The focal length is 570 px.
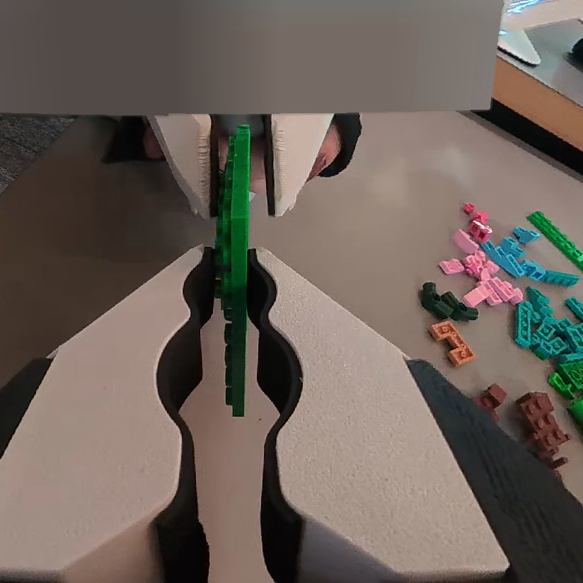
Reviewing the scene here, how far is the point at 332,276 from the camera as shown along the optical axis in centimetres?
30.5

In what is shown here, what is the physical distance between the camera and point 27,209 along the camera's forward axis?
23.5 cm

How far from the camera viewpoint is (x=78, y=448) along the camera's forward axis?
7.6 cm

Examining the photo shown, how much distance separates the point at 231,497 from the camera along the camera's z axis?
0.199 meters

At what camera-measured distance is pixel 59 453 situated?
0.246 ft

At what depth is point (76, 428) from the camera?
0.259 ft

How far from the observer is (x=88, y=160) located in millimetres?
272
